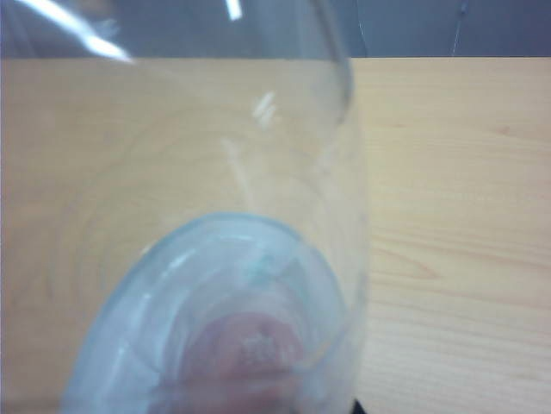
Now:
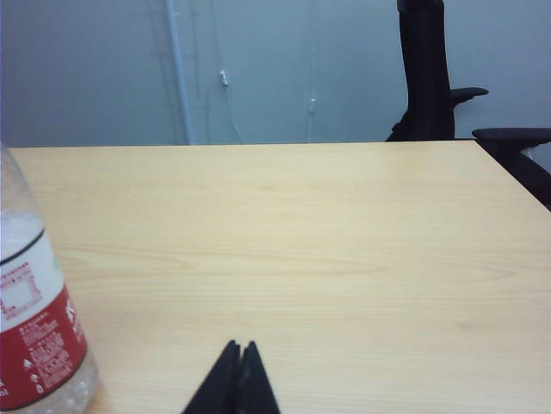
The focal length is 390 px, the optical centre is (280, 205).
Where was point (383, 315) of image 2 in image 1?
out of view
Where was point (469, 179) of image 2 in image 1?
out of view
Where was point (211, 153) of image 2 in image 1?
[388, 71]
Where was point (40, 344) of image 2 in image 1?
out of view
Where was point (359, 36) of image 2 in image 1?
out of view
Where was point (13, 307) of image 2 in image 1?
out of view
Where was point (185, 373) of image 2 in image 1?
out of view
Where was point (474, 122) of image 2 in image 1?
out of view
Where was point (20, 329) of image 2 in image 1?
out of view
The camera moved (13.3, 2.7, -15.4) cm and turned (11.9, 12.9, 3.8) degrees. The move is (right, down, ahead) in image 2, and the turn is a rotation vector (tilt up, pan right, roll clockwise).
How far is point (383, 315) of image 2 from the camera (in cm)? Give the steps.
Same point in image 1: out of view, so can't triangulate
Depth ≈ 32.5 cm
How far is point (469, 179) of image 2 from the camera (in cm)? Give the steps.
Same point in image 1: out of view, so can't triangulate
Depth ≈ 54.9 cm
